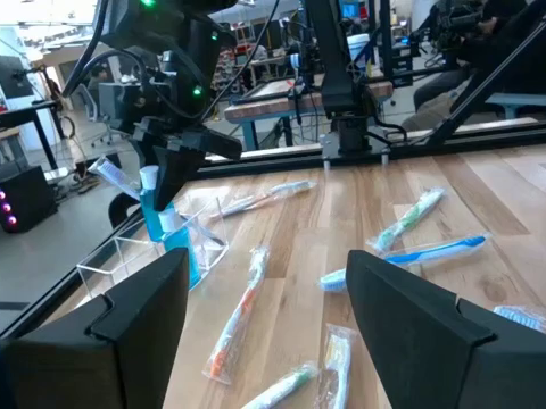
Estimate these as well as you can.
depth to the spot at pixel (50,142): 4038 millimetres
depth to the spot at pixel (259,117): 1805 millimetres
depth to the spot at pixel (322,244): 482 millimetres
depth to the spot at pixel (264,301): 391 millimetres
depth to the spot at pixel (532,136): 690 millimetres
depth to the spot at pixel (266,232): 537 millimetres
